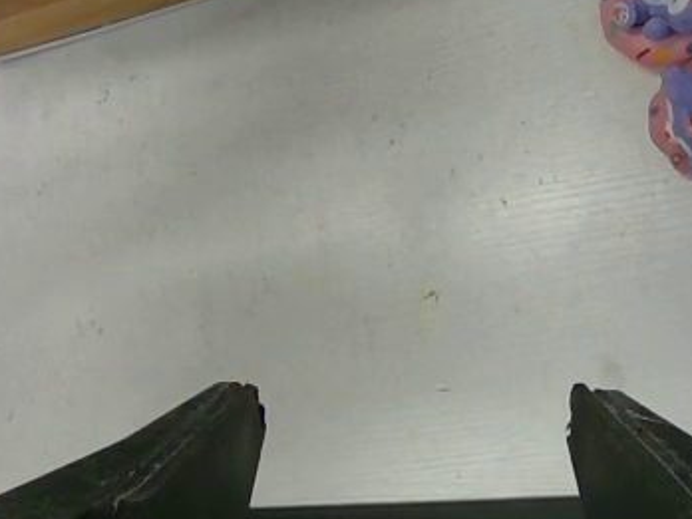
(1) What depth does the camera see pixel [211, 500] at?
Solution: The camera is 0.122 metres from pixel [211, 500].
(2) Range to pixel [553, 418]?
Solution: Pixel [553, 418] sits about 0.374 metres away.
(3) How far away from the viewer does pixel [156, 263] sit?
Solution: The camera is 0.496 metres from pixel [156, 263].
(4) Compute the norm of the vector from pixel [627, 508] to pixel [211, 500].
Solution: My estimate is 0.062 metres.
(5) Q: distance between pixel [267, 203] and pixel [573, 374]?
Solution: Estimated: 0.198 metres.
